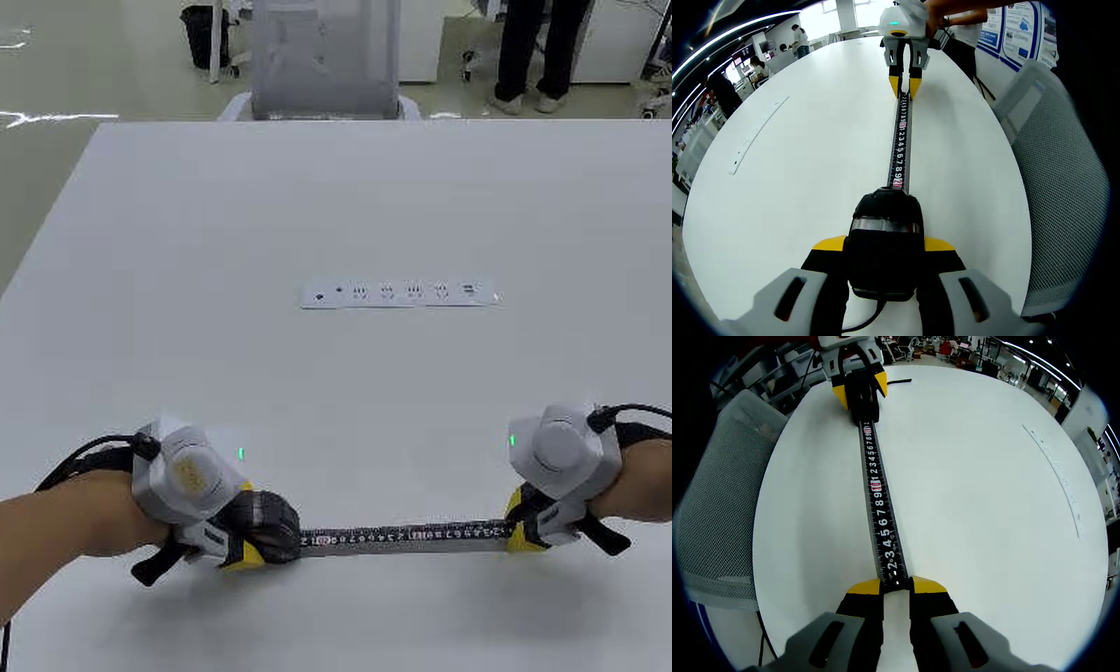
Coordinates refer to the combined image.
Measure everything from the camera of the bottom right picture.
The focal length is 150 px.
Seen from the camera, the spot at pixel (848,422) lies further off than the blade at (880,511) by about 70 mm.
Of the spot at pixel (990,529) and the spot at pixel (819,414), the one farther from the camera is the spot at pixel (819,414).
The spot at pixel (904,521) lies at roughly 144 mm from the camera.
The spot at pixel (821,570) is at a depth of 128 mm.
